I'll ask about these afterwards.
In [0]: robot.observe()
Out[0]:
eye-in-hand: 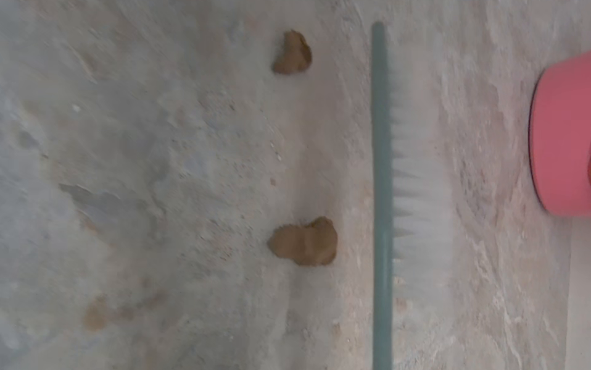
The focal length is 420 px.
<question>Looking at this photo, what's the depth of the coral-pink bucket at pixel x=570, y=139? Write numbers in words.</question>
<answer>Thirty-seven centimetres</answer>
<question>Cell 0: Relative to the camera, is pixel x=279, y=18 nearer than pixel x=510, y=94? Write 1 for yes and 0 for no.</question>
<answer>1</answer>
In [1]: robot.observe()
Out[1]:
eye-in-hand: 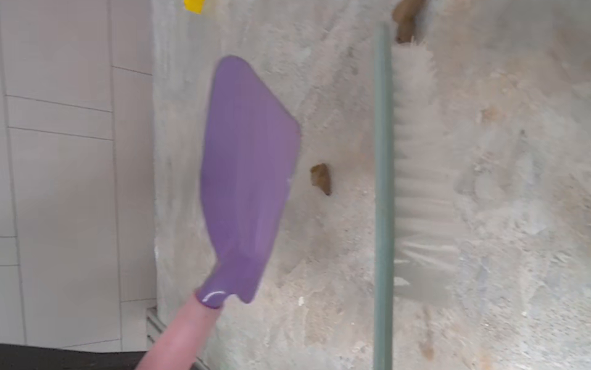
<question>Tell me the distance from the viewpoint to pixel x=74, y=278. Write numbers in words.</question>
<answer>Seventy centimetres</answer>
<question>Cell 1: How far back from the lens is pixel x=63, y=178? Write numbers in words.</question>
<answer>Sixty-nine centimetres</answer>
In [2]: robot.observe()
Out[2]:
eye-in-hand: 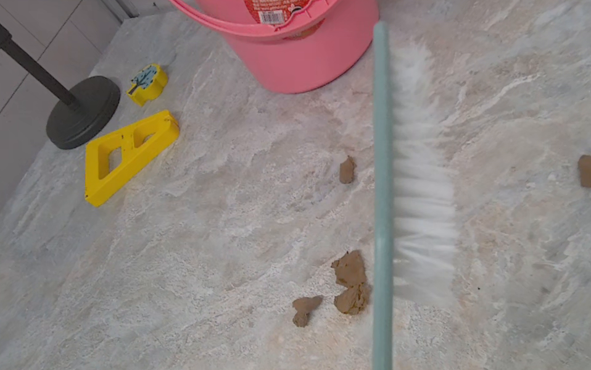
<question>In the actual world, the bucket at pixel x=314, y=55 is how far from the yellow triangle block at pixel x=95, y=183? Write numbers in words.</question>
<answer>Thirty-one centimetres</answer>
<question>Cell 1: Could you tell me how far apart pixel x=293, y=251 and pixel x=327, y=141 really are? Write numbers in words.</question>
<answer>Nine centimetres</answer>
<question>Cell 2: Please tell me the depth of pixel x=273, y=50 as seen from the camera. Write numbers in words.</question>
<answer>Forty-four centimetres</answer>
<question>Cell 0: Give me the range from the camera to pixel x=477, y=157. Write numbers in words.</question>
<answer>Thirty-six centimetres</answer>
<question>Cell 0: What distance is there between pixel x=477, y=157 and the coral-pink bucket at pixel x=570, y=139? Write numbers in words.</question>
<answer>Eleven centimetres</answer>
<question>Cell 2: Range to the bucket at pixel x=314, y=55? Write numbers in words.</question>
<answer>Forty-five centimetres</answer>
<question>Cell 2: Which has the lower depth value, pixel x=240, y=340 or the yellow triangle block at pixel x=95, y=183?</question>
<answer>Pixel x=240, y=340</answer>
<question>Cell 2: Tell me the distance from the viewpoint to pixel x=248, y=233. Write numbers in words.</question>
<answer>Forty-two centimetres</answer>
